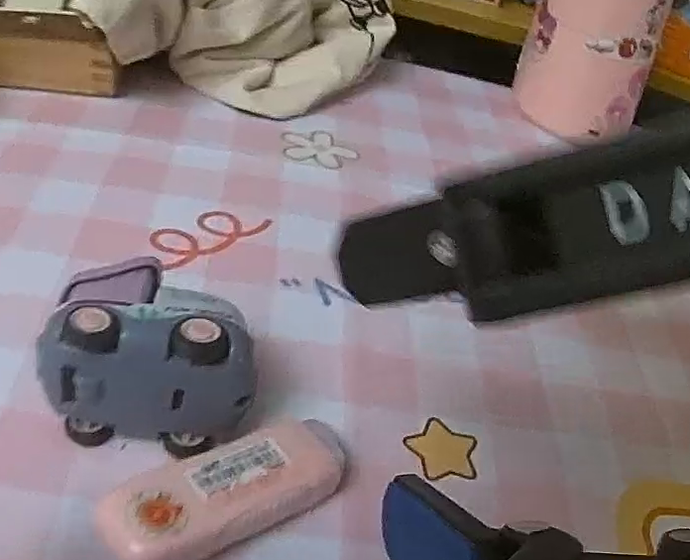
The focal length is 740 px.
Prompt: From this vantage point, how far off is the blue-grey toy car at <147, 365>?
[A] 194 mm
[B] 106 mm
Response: A

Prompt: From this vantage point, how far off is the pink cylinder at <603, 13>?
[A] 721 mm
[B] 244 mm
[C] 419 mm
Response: C

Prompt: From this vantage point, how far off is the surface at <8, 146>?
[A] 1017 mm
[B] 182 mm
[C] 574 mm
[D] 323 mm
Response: D

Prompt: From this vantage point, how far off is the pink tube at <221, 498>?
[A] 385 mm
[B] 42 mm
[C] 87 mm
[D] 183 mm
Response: D

